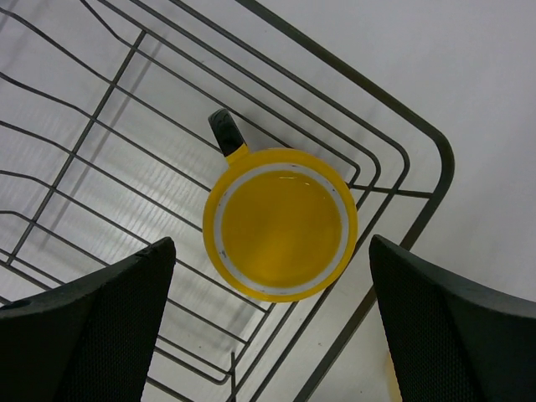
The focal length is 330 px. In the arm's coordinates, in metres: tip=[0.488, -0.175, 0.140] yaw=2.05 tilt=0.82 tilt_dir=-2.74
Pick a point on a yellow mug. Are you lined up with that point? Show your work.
Yellow mug: pixel (280, 222)
Spot straight below the gripper: (266, 236)
Gap right in the image ≈ 0.007 m
Gap up in the image ≈ 0.007 m
Image right, in the arm's axes = (cos(yaw), sin(yaw)) = (cos(2.05), sin(2.05)) = (-0.461, 0.887)
Image up, in the arm's axes = (-sin(yaw), cos(yaw)) = (-0.887, -0.461)
Move = gap right * image right + gap up * image up = 0.007 * (-0.461, 0.887) + 0.007 * (-0.887, -0.461) = (-0.009, 0.003) m
Target = tip + move = (0.488, -0.175) + (-0.009, 0.003) = (0.479, -0.172) m
Distance to move = sqrt((-0.009)^2 + 0.003^2) = 0.009 m
Lined up (within 0.02 m)? 0.009 < 0.02, so yes
